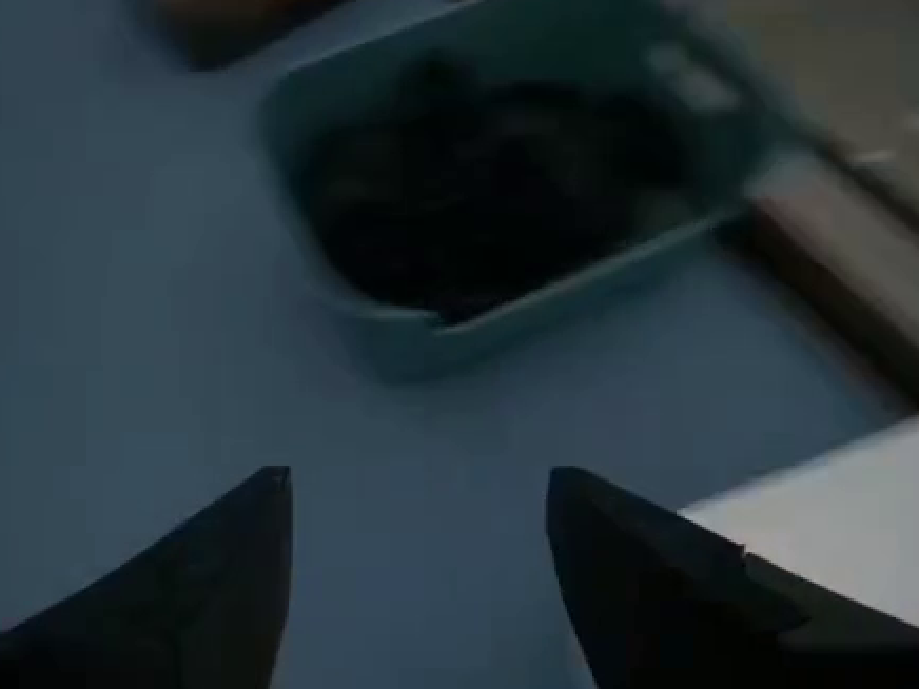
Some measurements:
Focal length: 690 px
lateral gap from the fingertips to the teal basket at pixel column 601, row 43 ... 0.106 meters to the right
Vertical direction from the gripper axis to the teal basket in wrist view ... Up
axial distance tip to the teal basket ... 0.277 meters
